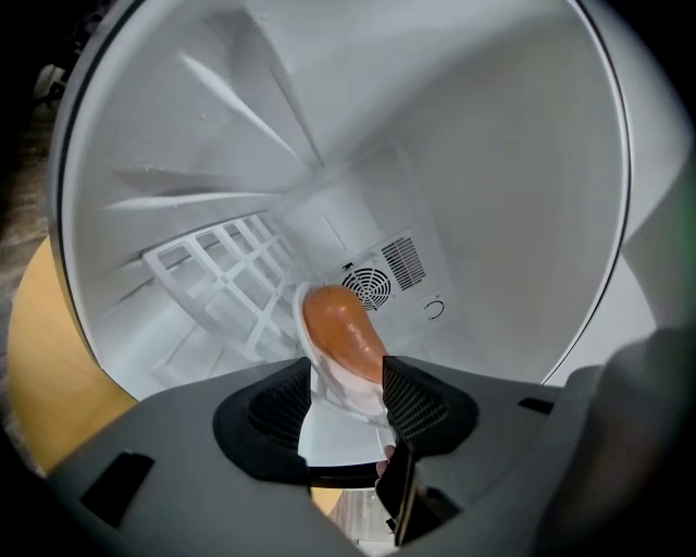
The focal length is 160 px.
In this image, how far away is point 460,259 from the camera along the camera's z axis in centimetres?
19.7

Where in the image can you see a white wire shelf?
(218, 272)

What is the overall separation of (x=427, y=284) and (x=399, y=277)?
0.057m

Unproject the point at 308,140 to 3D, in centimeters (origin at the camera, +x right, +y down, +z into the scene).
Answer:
(-2.3, -7.8, 7.6)

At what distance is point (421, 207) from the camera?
8.22 inches

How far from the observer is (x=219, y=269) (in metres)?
0.086

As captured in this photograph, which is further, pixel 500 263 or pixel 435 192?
pixel 435 192

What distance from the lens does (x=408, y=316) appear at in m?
0.300

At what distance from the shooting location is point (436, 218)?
0.652 ft

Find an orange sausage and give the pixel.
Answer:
[343,332]

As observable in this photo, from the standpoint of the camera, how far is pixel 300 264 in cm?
22.1

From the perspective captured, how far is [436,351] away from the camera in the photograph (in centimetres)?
28.3

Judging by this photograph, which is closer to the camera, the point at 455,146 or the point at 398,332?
the point at 455,146

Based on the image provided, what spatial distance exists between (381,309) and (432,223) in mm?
165

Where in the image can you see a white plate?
(336,382)

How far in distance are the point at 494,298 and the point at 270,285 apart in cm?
23.8

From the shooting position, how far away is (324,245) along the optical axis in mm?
228

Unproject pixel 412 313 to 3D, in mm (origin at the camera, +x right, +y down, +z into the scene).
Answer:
(121, 69, 299)

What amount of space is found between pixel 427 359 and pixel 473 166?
312mm

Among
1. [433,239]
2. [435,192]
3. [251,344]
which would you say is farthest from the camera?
[433,239]
